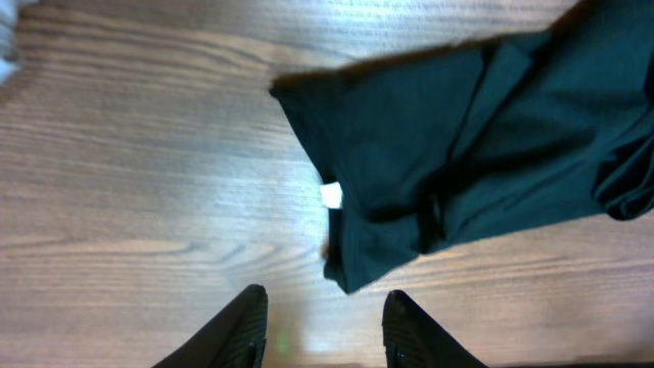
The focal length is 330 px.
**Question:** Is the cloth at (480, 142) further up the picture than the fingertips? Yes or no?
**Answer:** Yes

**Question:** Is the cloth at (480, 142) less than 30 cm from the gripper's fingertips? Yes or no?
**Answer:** Yes

